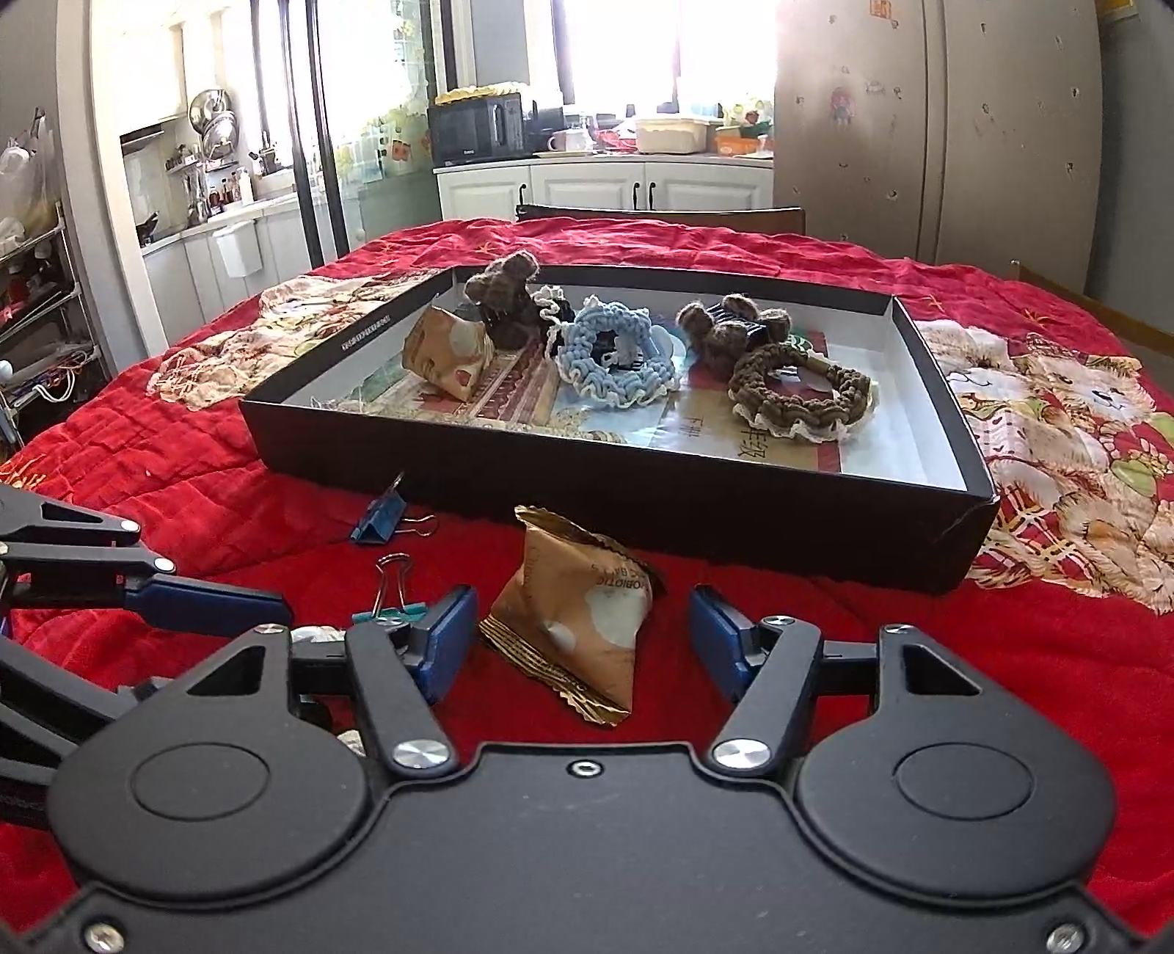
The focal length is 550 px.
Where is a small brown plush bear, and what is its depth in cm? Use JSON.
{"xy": [731, 329], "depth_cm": 26.2}
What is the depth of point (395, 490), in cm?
21.6
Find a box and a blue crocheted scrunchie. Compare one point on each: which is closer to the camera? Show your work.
Box: pixel (894, 505), depth ≈ 14.6 cm
Blue crocheted scrunchie: pixel (642, 385), depth ≈ 25.9 cm
Compare the depths: 14.6 < 25.9
Closer: box
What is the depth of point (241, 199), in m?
2.824
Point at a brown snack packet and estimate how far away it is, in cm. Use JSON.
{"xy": [569, 617], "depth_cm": 14.0}
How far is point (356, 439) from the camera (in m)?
0.208
